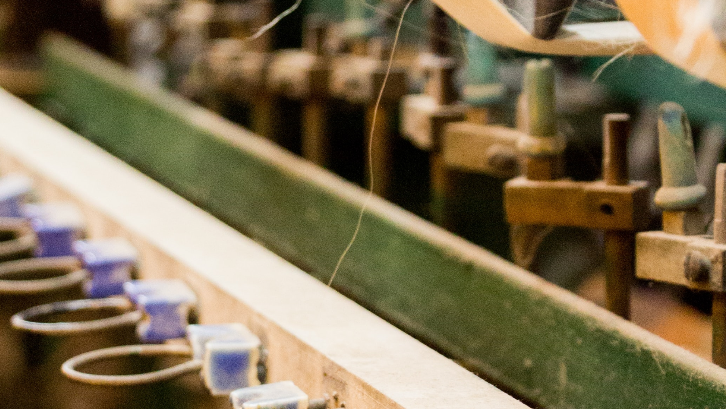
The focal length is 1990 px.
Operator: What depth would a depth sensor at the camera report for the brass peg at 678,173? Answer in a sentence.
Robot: The estimated depth of the brass peg at 678,173 from the camera is 64.2 cm.
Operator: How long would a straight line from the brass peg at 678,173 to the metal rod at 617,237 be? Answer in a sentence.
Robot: The actual distance between the brass peg at 678,173 and the metal rod at 617,237 is close to 5.9 cm.
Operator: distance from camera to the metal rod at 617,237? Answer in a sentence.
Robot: Relative to the camera, the metal rod at 617,237 sits at a depth of 69.5 cm.
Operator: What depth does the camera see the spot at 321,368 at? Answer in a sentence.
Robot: The spot at 321,368 has a depth from the camera of 61.9 cm.
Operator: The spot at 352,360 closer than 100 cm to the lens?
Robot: yes
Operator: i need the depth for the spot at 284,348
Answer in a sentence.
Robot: The spot at 284,348 has a depth from the camera of 64.1 cm.
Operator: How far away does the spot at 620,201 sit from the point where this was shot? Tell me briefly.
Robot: The scene depth at the spot at 620,201 is 68.4 cm.
